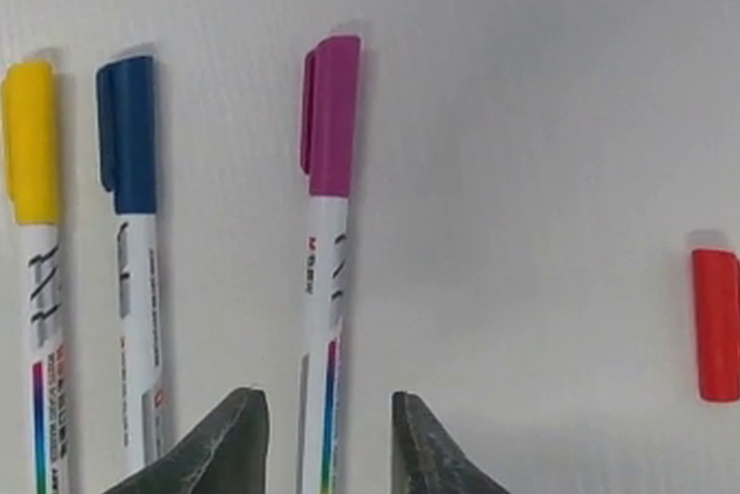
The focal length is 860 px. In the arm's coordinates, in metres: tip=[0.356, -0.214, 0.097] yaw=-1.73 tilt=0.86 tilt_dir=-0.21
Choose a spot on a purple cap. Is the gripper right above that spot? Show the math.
Purple cap: pixel (334, 64)
Spot straight below the gripper: (353, 374)
Error right in the picture ~ -0.005 m
Error up in the picture ~ 0.082 m
Picture right, in the arm's axes = (cos(yaw), sin(yaw)) = (cos(-1.73), sin(-1.73)) = (-0.159, -0.987)
Picture up, in the arm's axes = (-sin(yaw), cos(yaw)) = (0.987, -0.159)
Move = error right * picture right + error up * picture up = -0.005 * (-0.159, -0.987) + 0.082 * (0.987, -0.159) = (0.082, -0.008) m
Target = tip + move = (0.356, -0.214) + (0.082, -0.008) = (0.438, -0.222) m
Length of the move = sqrt(0.082**2 + (-0.008)**2) = 0.082 m
Lined up (within 0.02 m)? 0.082 >= 0.02, so no
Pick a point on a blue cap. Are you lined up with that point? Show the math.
Blue cap: pixel (127, 101)
Spot straight below the gripper: (353, 374)
Error right in the picture ~ -0.059 m
Error up in the picture ~ 0.072 m
Picture right, in the arm's axes = (cos(yaw), sin(yaw)) = (cos(-1.73), sin(-1.73)) = (-0.159, -0.987)
Picture up, in the arm's axes = (-sin(yaw), cos(yaw)) = (0.987, -0.159)
Move = error right * picture right + error up * picture up = -0.059 * (-0.159, -0.987) + 0.072 * (0.987, -0.159) = (0.080, 0.047) m
Target = tip + move = (0.356, -0.214) + (0.080, 0.047) = (0.436, -0.167) m
Length of the move = sqrt(0.080**2 + 0.047**2) = 0.093 m
Lined up (within 0.02 m)? 0.093 >= 0.02, so no
